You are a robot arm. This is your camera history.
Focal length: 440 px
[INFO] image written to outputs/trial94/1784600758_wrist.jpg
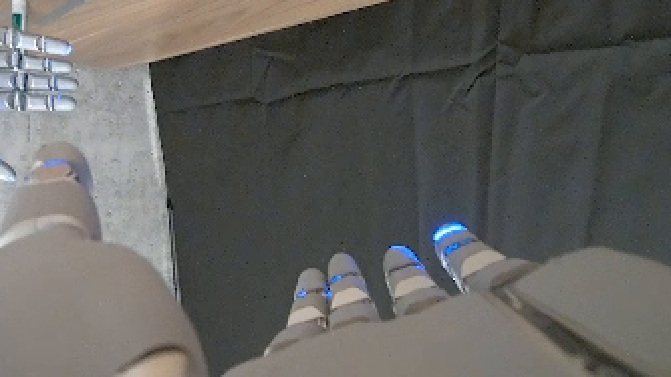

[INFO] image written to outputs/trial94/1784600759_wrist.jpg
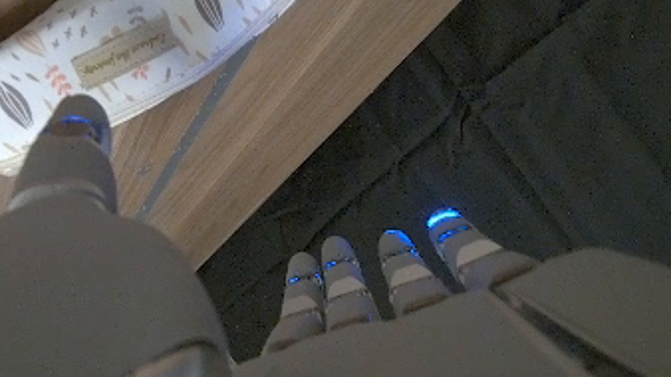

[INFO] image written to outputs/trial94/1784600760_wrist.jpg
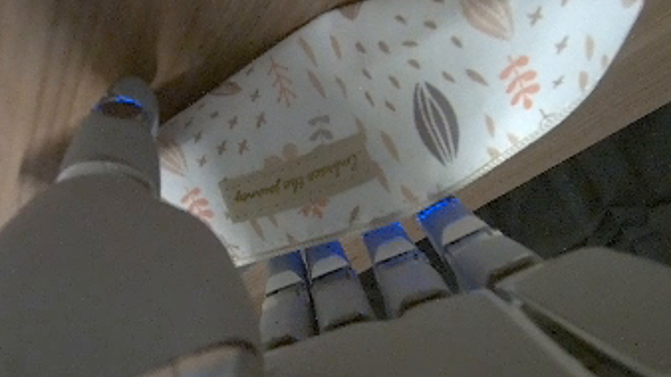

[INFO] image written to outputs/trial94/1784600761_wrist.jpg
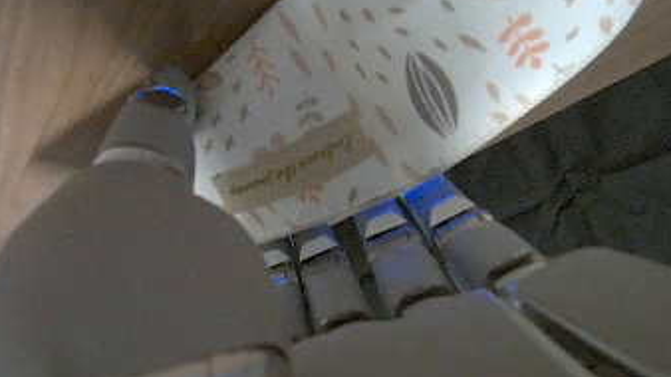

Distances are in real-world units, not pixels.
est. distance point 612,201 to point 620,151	4.5 cm
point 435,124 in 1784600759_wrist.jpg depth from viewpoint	61.7 cm
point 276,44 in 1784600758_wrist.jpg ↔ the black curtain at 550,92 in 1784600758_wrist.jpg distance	40.4 cm
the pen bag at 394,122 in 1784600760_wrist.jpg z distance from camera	14.1 cm
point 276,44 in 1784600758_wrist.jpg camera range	75.5 cm
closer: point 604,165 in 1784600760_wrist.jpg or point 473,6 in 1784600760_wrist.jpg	point 473,6 in 1784600760_wrist.jpg
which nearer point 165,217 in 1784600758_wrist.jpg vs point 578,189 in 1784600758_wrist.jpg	point 578,189 in 1784600758_wrist.jpg
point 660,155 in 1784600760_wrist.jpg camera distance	49.5 cm
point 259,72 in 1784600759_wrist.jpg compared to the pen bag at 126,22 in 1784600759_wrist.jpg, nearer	the pen bag at 126,22 in 1784600759_wrist.jpg
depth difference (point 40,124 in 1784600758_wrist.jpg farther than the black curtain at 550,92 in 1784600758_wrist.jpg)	20.3 cm
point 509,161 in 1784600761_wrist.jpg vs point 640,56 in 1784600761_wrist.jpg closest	point 640,56 in 1784600761_wrist.jpg
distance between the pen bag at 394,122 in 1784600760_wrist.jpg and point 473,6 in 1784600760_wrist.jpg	3.4 cm
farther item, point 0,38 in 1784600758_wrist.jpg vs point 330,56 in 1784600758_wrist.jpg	point 330,56 in 1784600758_wrist.jpg
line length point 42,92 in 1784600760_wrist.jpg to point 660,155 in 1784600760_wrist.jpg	53.4 cm
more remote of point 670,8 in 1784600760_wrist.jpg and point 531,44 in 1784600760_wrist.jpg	point 670,8 in 1784600760_wrist.jpg
